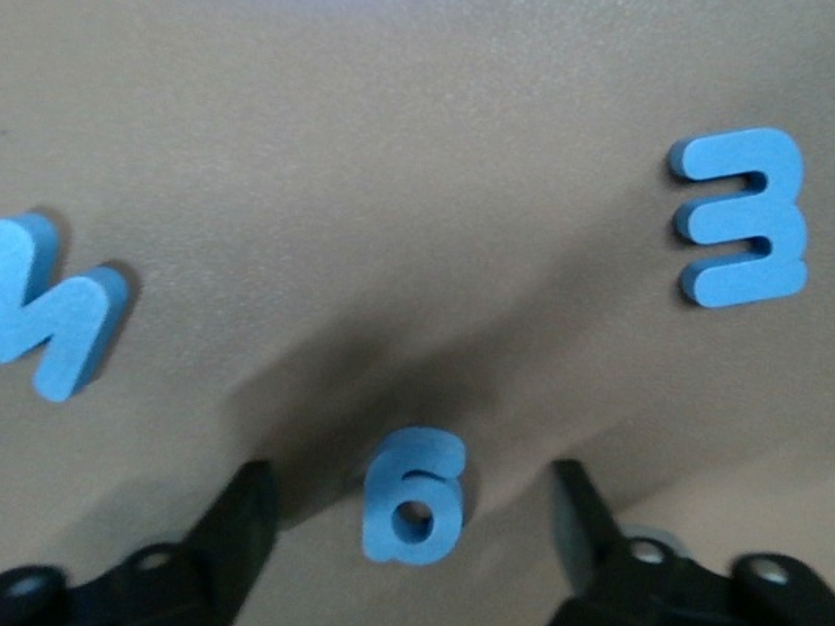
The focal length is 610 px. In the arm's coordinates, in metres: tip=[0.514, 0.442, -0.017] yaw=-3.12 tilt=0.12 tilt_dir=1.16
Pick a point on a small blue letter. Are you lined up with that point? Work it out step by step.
Small blue letter: pixel (412, 512)
Spot straight below the gripper: (414, 477)
Gap right in the image ≈ 0.001 m
Gap up in the image ≈ 0.001 m
Image right, in the arm's axes = (cos(yaw), sin(yaw)) = (cos(-3.12), sin(-3.12)) = (-1.000, -0.022)
Image up, in the arm's axes = (-sin(yaw), cos(yaw)) = (0.022, -1.000)
Move = gap right × image right + gap up × image up = 0.001 × (-1.000, -0.022) + 0.001 × (0.022, -1.000) = (-0.001, -0.001) m
Target = tip + move = (0.514, 0.442) + (-0.001, -0.001) = (0.513, 0.441) m
Length of the move = √((-0.001)² + (-0.001)²) = 0.001 m
Lined up (within 0.02 m)? 0.001 < 0.02, so yes
